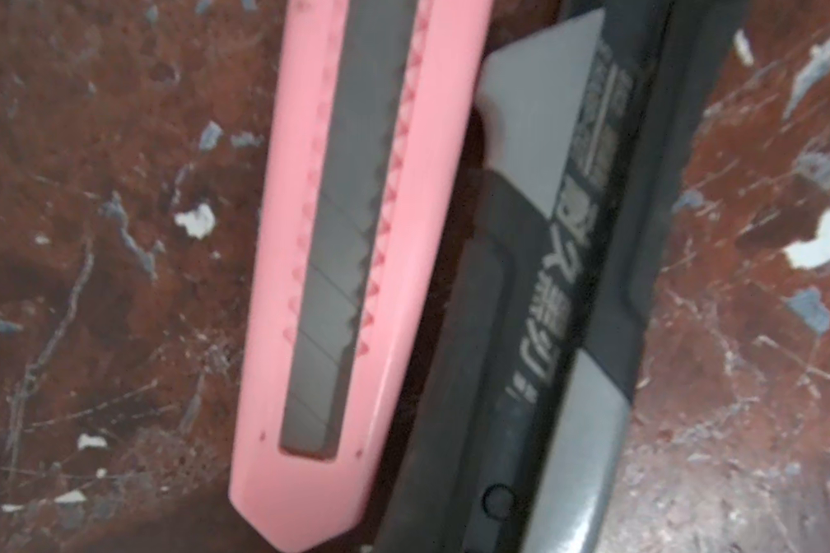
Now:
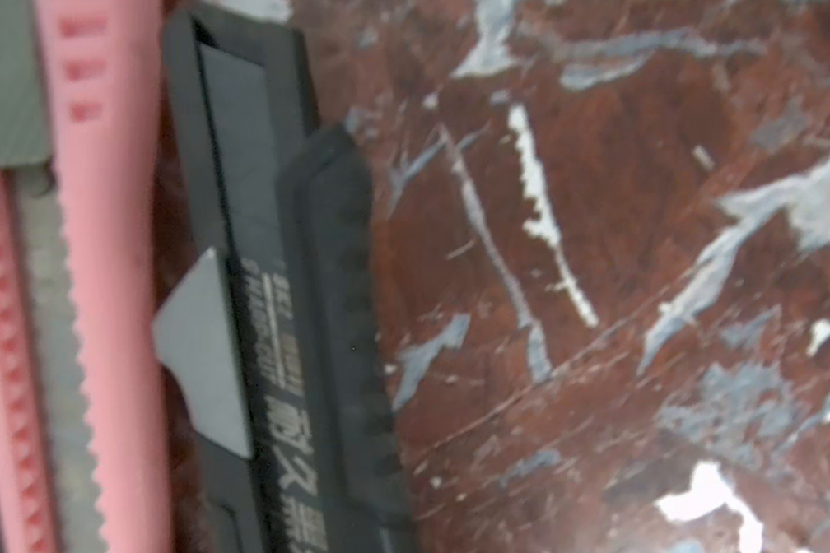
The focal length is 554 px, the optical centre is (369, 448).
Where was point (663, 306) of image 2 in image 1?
[814, 49]
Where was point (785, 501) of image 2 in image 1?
out of view
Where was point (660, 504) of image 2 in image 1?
[788, 250]
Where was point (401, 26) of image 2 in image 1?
out of view
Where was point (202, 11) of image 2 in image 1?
out of view
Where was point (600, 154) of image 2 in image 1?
out of view
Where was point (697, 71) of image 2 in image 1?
out of view
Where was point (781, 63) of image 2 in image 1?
out of view
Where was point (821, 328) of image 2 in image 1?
out of view
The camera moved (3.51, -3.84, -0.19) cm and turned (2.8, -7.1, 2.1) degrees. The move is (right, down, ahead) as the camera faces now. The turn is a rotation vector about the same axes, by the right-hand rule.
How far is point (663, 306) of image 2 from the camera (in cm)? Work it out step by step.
In image 1: (814, 49)
Lens distortion: small, but non-square pixels can throw off triangulation
Depth by eye: about 8.4 cm
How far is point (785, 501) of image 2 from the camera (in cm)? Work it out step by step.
In image 1: out of view, so can't triangulate
Depth by eye: about 8.6 cm
